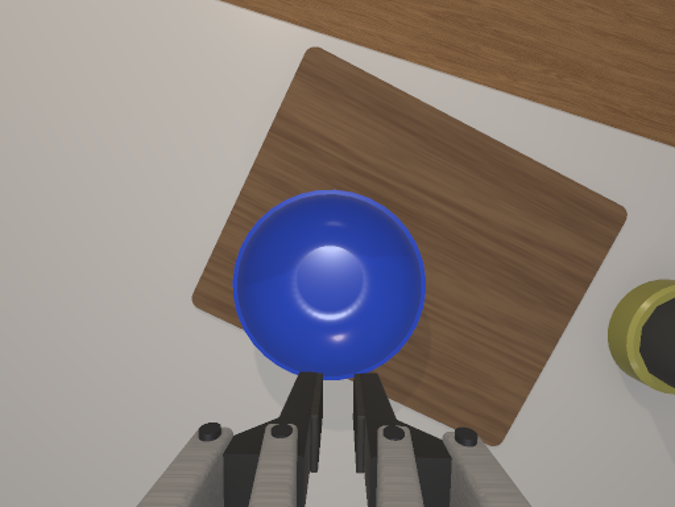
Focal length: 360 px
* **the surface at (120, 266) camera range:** 293 mm.
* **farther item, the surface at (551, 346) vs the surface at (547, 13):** The surface at (547, 13).
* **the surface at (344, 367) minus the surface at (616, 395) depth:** -42 mm.
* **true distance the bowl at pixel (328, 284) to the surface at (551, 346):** 193 mm.
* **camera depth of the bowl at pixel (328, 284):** 290 mm.
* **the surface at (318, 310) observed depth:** 292 mm.
